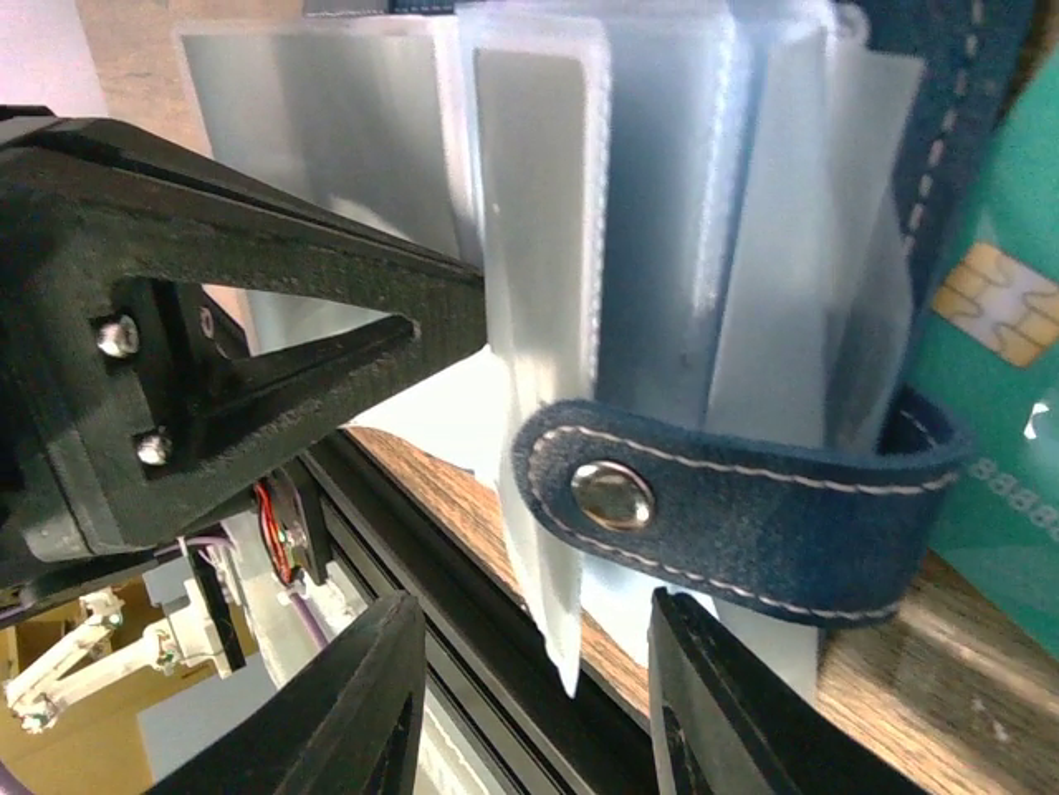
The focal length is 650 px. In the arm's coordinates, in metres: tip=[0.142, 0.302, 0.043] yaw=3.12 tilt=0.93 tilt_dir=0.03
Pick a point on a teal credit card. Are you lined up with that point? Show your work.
Teal credit card: at (987, 363)
Going straight down, the gripper lands at: (636, 573)
Offset right in the picture ≈ 0.034 m
Offset up in the picture ≈ 0.047 m
Picture right, in the arm's axes = (cos(yaw), sin(yaw)) = (cos(3.12), sin(3.12)) = (-1.000, 0.022)
Picture up, in the arm's axes = (-sin(yaw), cos(yaw)) = (-0.022, -1.000)
Move = offset right × picture right + offset up × picture up = 0.034 × (-1.000, 0.022) + 0.047 × (-0.022, -1.000) = (-0.035, -0.046) m
Goal = tip + move = (0.142, 0.302) + (-0.035, -0.046) = (0.107, 0.256) m
Length of the move = √((-0.035)² + (-0.046)²) = 0.058 m
Lined up (within 0.02 m)? 0.058 ≥ 0.02, so no
